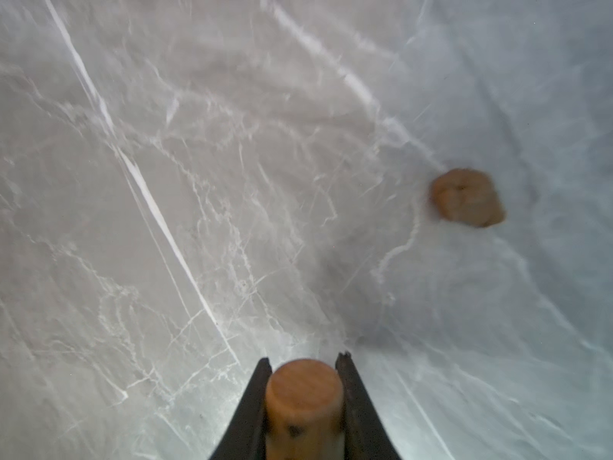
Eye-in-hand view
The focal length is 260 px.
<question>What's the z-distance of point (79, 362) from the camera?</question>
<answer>15.2 cm</answer>
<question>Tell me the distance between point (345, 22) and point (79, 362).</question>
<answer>23.3 cm</answer>
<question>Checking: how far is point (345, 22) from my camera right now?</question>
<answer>13.4 cm</answer>
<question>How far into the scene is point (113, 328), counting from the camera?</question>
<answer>14.9 cm</answer>
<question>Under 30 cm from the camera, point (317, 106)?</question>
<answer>yes</answer>
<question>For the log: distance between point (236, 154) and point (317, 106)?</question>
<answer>5.0 cm</answer>
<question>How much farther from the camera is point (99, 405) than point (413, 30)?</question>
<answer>2.1 cm</answer>
